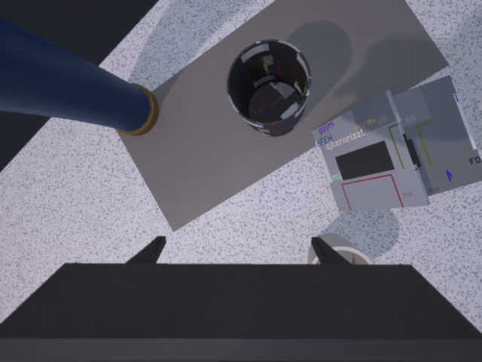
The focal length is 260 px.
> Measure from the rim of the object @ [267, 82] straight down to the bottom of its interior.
approx. 12.6 centimetres
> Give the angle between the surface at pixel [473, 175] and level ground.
approx. 0°
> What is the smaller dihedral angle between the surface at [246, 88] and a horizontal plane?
approx. 88°
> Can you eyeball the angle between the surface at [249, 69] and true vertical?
approx. 1°
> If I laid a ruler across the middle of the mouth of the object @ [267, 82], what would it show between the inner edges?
approx. 9.3 centimetres
